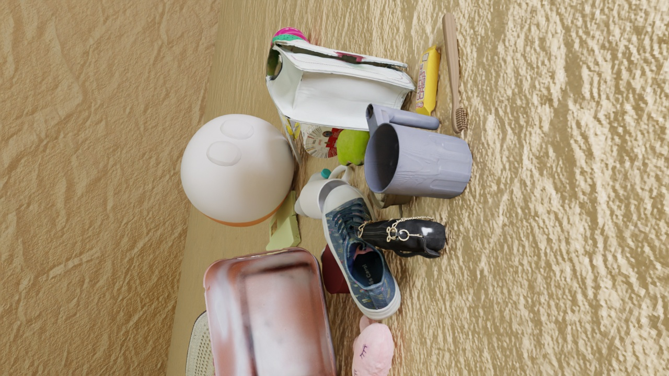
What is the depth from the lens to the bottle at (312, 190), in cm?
96.5
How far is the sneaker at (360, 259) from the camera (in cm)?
71.3
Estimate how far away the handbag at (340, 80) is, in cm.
70.5
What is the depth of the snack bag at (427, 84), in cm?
65.3
